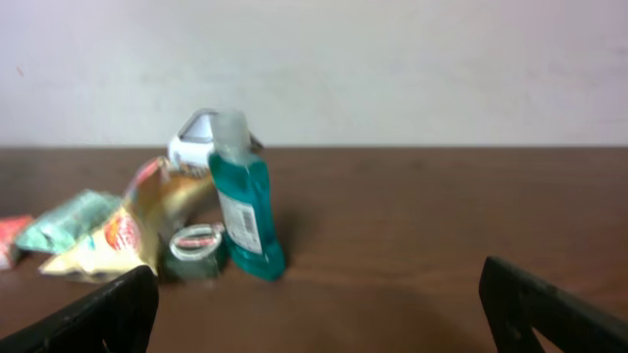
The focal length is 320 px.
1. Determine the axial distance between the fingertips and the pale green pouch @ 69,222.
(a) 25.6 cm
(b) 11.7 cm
(a)
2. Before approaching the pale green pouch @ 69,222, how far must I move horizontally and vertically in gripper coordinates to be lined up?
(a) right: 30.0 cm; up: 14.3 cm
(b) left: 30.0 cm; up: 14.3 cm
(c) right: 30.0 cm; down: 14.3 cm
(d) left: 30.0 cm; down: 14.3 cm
(d)
